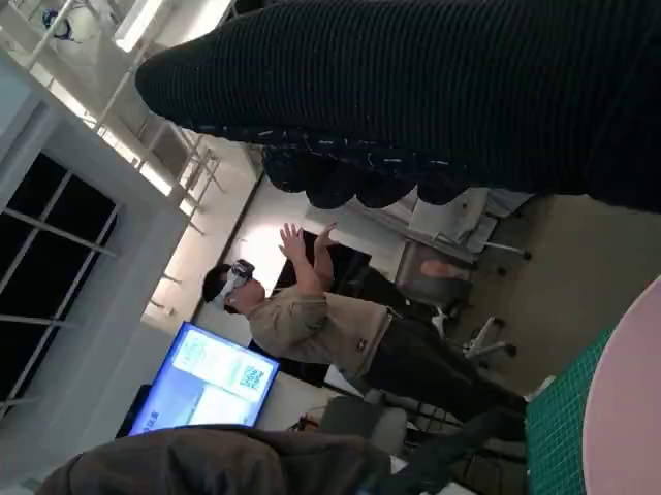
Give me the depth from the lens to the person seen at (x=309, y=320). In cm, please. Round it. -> about 130 centimeters
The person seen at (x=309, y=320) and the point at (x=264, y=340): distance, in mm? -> about 193 millimeters
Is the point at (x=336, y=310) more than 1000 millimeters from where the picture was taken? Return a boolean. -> true
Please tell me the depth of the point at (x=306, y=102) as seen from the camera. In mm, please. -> about 78 millimeters
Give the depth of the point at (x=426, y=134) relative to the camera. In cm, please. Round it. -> about 7 centimeters
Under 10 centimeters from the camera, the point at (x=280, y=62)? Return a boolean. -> true
